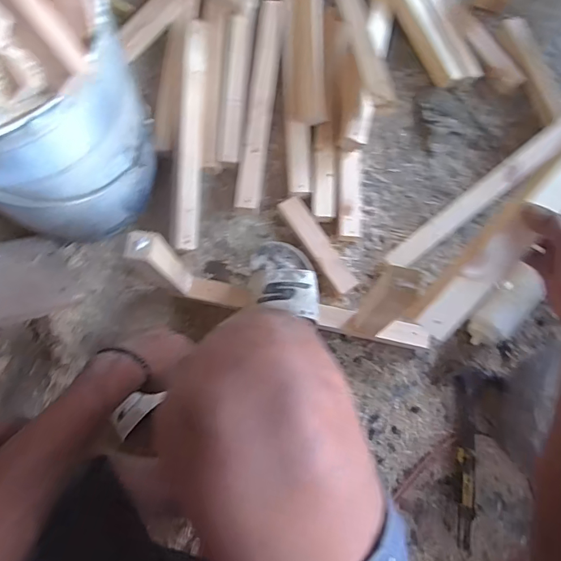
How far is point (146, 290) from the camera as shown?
730 millimetres

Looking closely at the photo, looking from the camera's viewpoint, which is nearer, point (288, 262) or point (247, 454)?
point (247, 454)

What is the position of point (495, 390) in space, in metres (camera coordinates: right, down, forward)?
(0.344, 0.175, 0.706)

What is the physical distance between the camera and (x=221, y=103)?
764 millimetres

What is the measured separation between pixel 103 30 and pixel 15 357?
53.9 centimetres

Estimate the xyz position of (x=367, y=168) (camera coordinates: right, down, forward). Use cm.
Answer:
(16.2, -21.2, 79.4)

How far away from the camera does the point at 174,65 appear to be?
2.515ft

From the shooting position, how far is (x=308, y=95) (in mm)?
759

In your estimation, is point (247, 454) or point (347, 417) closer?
point (247, 454)

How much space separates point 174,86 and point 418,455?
30.26 inches

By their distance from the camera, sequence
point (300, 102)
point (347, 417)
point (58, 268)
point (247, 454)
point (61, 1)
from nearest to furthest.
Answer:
point (247, 454) → point (347, 417) → point (61, 1) → point (58, 268) → point (300, 102)

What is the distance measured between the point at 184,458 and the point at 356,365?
0.555m

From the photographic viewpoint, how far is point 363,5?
0.782 meters

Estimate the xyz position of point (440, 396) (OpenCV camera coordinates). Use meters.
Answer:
(0.262, 0.190, 0.722)

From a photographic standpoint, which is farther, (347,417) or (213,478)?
(347,417)

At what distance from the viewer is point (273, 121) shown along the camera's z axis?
2.614ft

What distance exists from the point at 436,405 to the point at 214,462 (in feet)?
1.989

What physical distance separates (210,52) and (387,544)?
2.664ft

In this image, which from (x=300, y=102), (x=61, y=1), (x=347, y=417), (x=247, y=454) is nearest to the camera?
(x=247, y=454)

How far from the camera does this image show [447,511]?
0.686 metres

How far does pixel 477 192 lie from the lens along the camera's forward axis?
724mm

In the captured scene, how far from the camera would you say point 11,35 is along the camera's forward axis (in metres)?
0.351

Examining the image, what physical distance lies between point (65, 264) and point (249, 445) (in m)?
0.636
